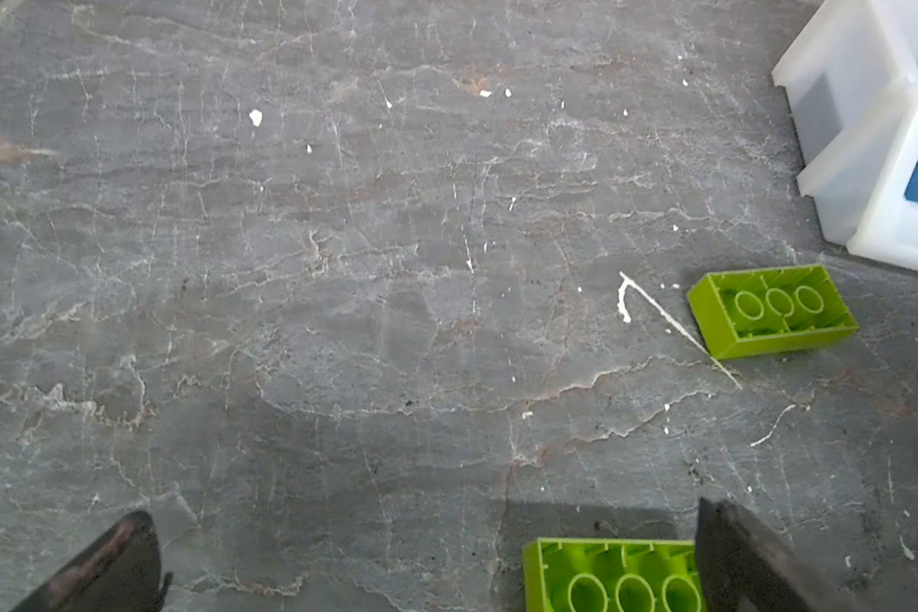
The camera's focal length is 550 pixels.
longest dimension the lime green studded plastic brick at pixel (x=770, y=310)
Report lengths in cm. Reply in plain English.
around 7.0 centimetres

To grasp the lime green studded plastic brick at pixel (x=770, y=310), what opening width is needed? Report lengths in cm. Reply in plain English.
Around 3.8 centimetres, I'd say.

